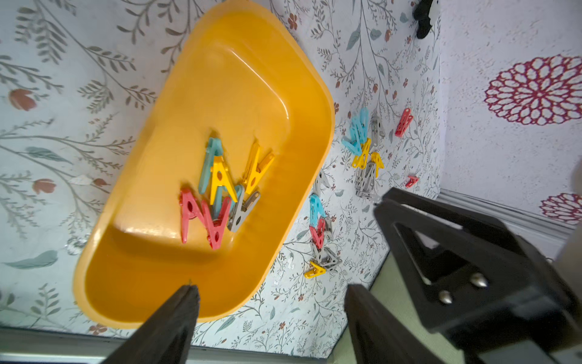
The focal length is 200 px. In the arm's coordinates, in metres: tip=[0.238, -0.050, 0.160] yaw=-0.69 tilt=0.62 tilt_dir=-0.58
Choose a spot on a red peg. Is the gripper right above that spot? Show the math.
Red peg: pixel (191, 210)
Spot straight below the gripper: (191, 184)
Error right in the image ≈ -0.006 m
Error up in the image ≈ -0.022 m
Image right, in the arm's axes = (cos(yaw), sin(yaw)) = (cos(-0.69), sin(-0.69)) = (0.771, -0.637)
Image up, in the arm's axes = (-sin(yaw), cos(yaw)) = (0.637, 0.771)
Move = error right * image right + error up * image up = -0.006 * (0.771, -0.637) + (-0.022) * (0.637, 0.771) = (-0.019, -0.013) m
Target = tip + move = (0.238, -0.050) + (-0.019, -0.013) = (0.219, -0.063) m
Distance to move = sqrt((-0.019)^2 + (-0.013)^2) = 0.023 m
Lined up (within 0.02 m)? 0.023 >= 0.02, so no
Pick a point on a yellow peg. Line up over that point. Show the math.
Yellow peg: pixel (221, 176)
Spot straight below the gripper: (191, 184)
Error right in the image ≈ 0.025 m
Error up in the image ≈ 0.008 m
Image right, in the arm's axes = (cos(yaw), sin(yaw)) = (cos(-0.69), sin(-0.69)) = (0.771, -0.637)
Image up, in the arm's axes = (-sin(yaw), cos(yaw)) = (0.637, 0.771)
Move = error right * image right + error up * image up = 0.025 * (0.771, -0.637) + 0.008 * (0.637, 0.771) = (0.024, -0.010) m
Target = tip + move = (0.238, -0.050) + (0.024, -0.010) = (0.262, -0.060) m
Distance to move = sqrt(0.024^2 + (-0.010)^2) = 0.026 m
Lined up before the move (within 0.02 m)? 0.026 >= 0.02, so no
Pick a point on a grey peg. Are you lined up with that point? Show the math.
Grey peg: pixel (243, 207)
Spot straight below the gripper: (191, 184)
Error right in the image ≈ 0.052 m
Error up in the image ≈ -0.043 m
Image right, in the arm's axes = (cos(yaw), sin(yaw)) = (cos(-0.69), sin(-0.69)) = (0.771, -0.637)
Image up, in the arm's axes = (-sin(yaw), cos(yaw)) = (0.637, 0.771)
Move = error right * image right + error up * image up = 0.052 * (0.771, -0.637) + (-0.043) * (0.637, 0.771) = (0.013, -0.066) m
Target = tip + move = (0.238, -0.050) + (0.013, -0.066) = (0.251, -0.116) m
Distance to move = sqrt(0.013^2 + (-0.066)^2) = 0.067 m
Lined up (within 0.02 m)? 0.067 >= 0.02, so no
